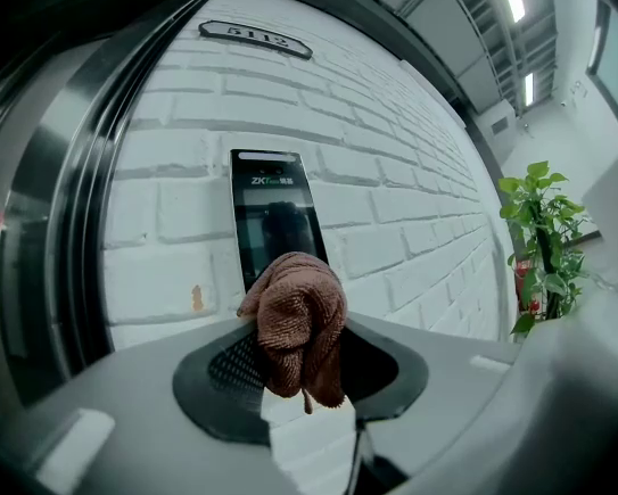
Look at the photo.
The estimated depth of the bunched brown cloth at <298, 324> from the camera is 3.3in.
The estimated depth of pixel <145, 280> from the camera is 4.0in.
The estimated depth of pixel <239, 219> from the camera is 4.8in.
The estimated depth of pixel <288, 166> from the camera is 5.9in.
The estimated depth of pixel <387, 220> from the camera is 9.6in.
